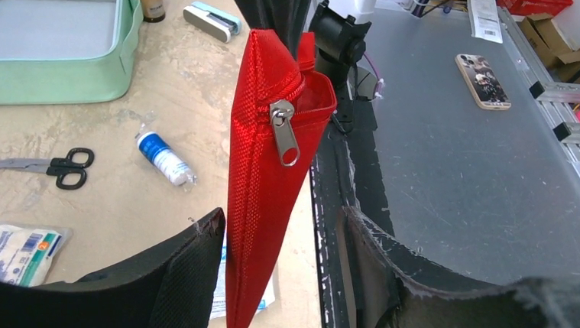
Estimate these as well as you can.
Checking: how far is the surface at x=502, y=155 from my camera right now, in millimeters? 576 mm.
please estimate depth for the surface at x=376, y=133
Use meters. 0.555 m.
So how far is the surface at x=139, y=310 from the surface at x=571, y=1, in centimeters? 340.7 cm.
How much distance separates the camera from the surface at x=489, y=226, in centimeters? 49.4 cm.
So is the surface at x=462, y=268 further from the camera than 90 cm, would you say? No.
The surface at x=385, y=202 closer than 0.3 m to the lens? No.
